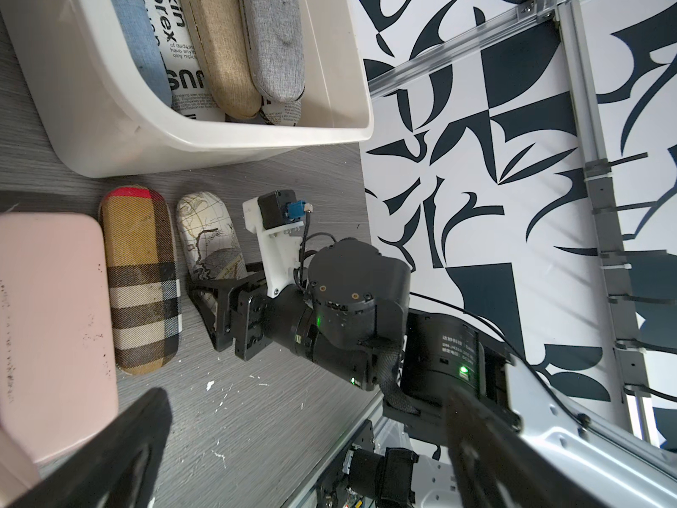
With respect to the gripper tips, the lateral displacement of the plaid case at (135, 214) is 14.3 cm left.
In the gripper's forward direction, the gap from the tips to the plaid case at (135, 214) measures 17.0 cm.
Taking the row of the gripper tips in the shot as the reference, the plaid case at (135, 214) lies above it.
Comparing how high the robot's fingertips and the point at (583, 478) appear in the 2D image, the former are higher.
